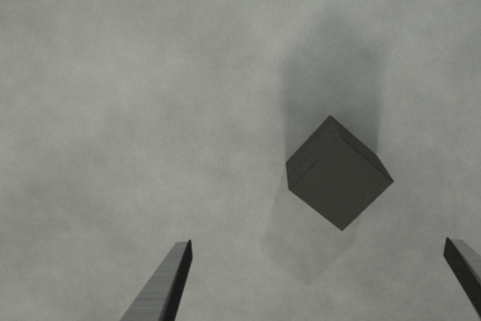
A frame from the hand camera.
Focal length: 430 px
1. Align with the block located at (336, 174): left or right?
right
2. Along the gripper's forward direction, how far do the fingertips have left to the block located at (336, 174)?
about 5.6 centimeters
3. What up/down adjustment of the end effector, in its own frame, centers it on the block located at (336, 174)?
0.1 centimeters up
